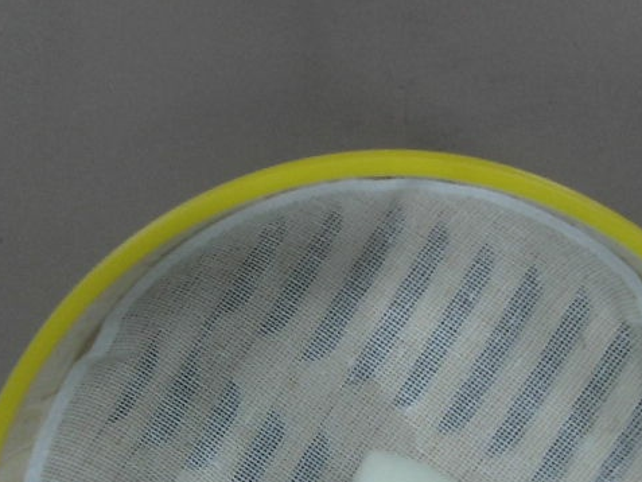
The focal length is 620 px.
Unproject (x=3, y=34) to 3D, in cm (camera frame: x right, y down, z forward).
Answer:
(-11.6, -7.6, 23.5)

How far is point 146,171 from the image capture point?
228 mm

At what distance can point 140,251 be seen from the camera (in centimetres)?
16.5

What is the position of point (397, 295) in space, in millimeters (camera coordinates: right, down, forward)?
(24, 17, 193)

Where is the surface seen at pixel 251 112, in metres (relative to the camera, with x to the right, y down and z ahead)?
(-0.025, -0.046, 0.224)

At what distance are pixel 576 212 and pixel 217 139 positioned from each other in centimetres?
12.7

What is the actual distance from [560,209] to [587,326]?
0.05 m

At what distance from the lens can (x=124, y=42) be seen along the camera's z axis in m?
0.23

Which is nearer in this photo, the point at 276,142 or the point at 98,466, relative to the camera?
the point at 98,466

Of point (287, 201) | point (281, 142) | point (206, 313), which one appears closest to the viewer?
point (287, 201)

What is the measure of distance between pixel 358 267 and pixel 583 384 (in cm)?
7.7

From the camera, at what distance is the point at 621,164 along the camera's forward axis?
0.21 metres

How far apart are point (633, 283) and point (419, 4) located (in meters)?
0.12

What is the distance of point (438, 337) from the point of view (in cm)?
19.2

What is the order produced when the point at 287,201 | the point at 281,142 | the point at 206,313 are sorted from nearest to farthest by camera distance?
the point at 287,201 < the point at 206,313 < the point at 281,142

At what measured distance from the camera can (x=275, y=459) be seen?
0.20 metres

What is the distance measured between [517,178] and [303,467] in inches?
4.32

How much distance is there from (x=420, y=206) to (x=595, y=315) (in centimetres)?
6.2

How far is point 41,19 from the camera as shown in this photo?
0.767ft

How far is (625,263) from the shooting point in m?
0.17

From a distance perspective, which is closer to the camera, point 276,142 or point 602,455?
point 602,455

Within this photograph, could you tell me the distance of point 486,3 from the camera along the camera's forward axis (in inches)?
8.46

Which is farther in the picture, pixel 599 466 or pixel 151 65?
pixel 151 65
